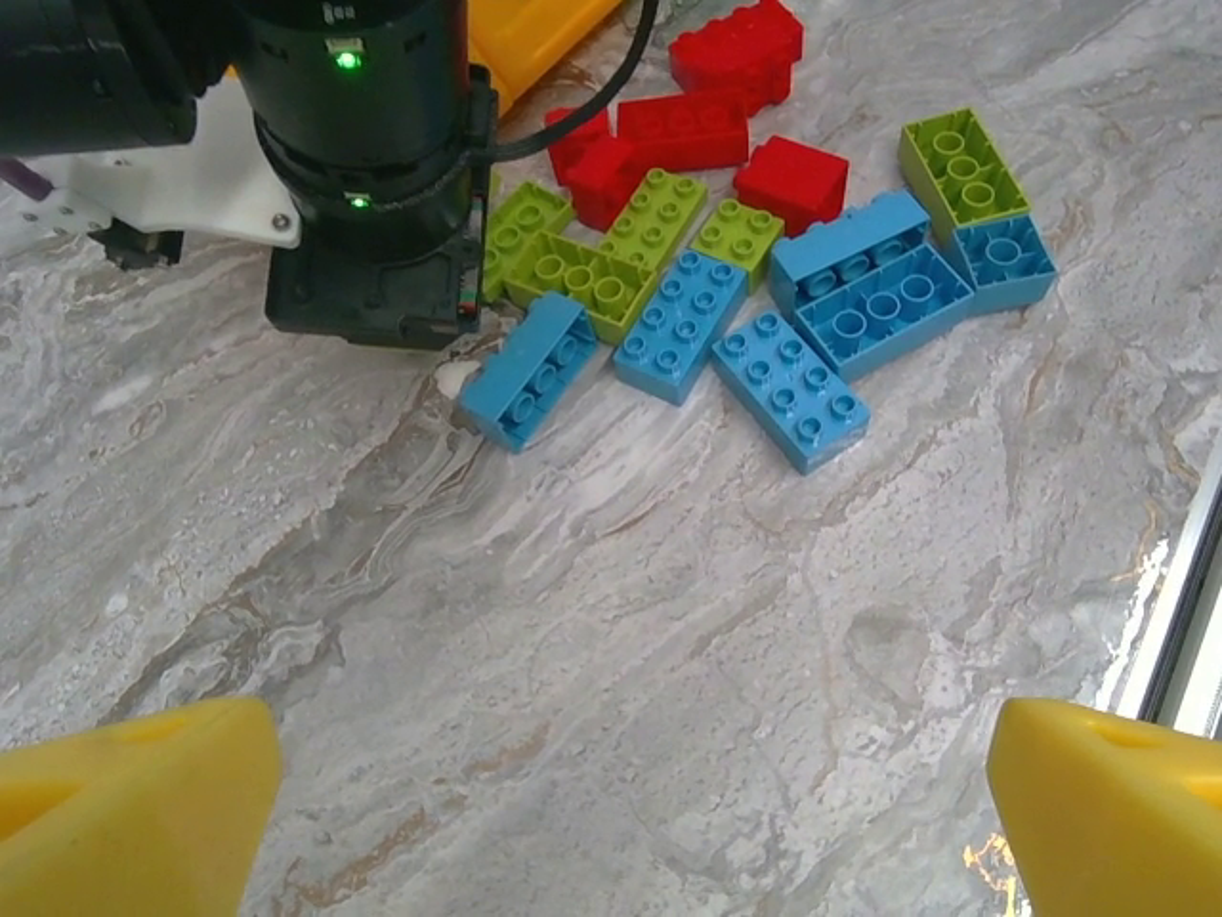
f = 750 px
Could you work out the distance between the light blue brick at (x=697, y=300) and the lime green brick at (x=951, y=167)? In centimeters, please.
13.0cm
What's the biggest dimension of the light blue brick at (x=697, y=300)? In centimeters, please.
6.5cm
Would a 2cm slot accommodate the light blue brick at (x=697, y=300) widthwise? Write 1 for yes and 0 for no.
0
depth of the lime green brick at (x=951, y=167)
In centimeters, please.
32.9cm
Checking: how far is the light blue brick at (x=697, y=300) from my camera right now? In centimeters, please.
31.9cm
